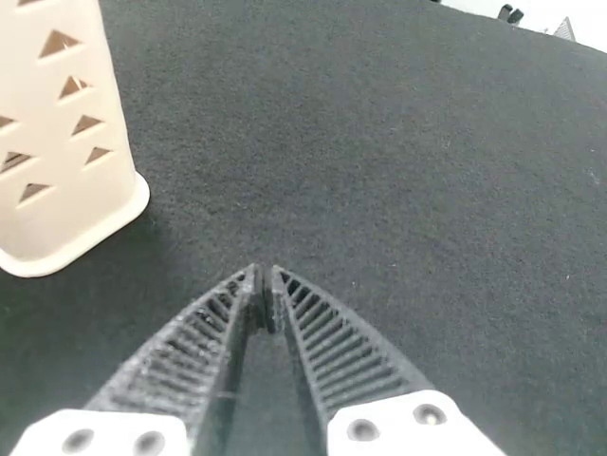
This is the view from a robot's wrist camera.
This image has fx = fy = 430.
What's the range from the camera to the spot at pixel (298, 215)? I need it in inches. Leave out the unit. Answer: 8.6
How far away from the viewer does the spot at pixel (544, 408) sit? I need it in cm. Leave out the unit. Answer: 17.8
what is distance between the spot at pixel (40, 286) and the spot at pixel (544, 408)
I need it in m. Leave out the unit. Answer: 0.216
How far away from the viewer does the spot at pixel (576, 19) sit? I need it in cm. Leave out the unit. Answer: 102.9
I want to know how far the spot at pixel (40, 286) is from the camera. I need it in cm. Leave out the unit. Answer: 18.2
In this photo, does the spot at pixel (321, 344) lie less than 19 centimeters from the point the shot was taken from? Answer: yep
